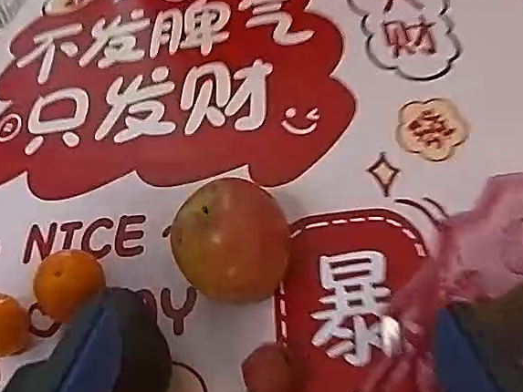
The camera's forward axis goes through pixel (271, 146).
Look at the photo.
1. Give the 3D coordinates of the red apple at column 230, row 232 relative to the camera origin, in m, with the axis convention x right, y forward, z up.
(-0.023, 0.289, -0.036)
